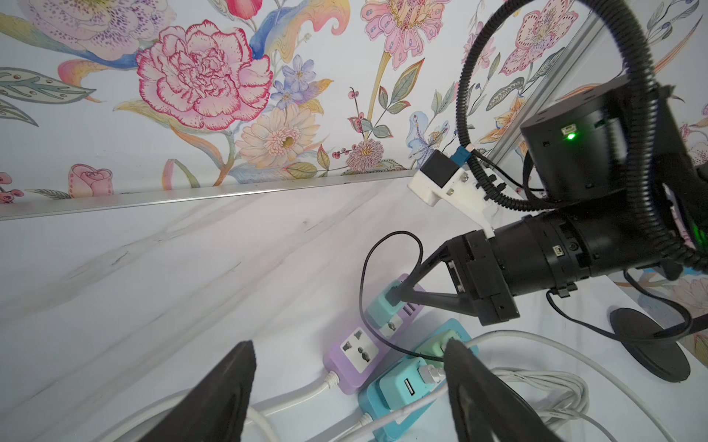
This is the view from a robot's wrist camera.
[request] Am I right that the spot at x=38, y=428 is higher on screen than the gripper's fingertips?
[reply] No
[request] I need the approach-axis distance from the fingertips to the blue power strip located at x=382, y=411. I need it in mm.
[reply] Approximately 73 mm
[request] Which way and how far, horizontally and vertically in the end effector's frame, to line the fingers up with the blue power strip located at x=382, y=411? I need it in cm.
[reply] 3.2 cm to the right, then 18.2 cm down
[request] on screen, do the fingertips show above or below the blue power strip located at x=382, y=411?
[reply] Above
